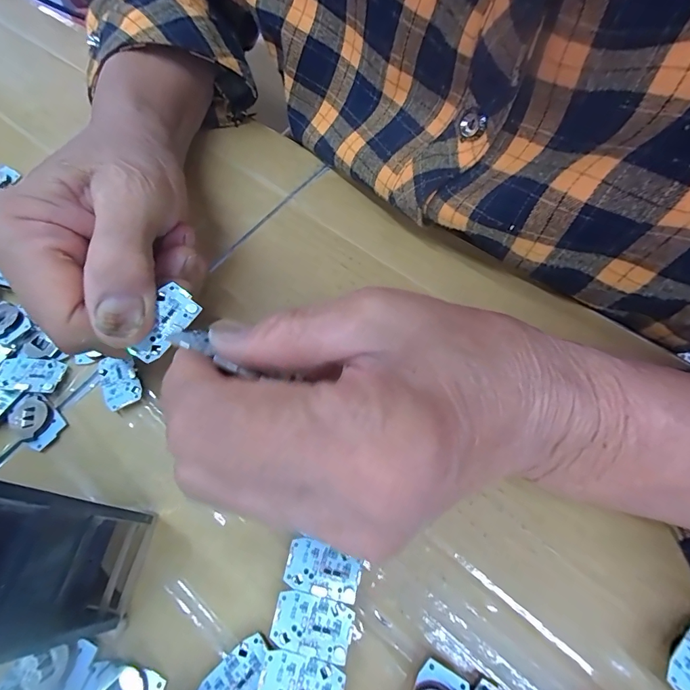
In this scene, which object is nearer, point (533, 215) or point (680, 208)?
point (680, 208)

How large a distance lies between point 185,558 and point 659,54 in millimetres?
262

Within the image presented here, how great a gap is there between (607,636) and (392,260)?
7.47 inches

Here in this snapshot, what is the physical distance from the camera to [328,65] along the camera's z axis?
0.741 feet

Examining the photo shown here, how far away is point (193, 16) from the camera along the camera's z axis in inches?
8.56

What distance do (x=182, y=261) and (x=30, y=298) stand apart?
0.055 m

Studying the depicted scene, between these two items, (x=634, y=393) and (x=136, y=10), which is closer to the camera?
(x=634, y=393)

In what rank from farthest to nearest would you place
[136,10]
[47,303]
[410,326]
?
[136,10] > [47,303] > [410,326]

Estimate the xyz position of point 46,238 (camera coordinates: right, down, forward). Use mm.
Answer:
(-108, -39, 129)

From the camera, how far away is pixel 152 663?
0.492ft

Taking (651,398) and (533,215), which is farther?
(533,215)

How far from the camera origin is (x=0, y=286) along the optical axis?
0.670 feet

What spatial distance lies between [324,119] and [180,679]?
0.298 meters

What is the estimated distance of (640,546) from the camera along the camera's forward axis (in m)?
0.163

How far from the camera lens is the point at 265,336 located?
0.124 meters

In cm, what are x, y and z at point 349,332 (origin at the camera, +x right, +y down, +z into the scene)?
(0.1, -0.4, 11.6)

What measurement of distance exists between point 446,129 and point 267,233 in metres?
0.117

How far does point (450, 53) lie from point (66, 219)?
18.0 centimetres

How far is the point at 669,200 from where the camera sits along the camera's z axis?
0.422ft

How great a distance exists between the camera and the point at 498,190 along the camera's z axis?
0.173 metres

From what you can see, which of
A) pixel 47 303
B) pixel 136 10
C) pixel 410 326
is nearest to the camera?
pixel 410 326

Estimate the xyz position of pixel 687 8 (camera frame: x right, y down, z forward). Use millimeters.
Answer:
(104, -103, 112)

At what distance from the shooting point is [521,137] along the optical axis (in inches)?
6.88
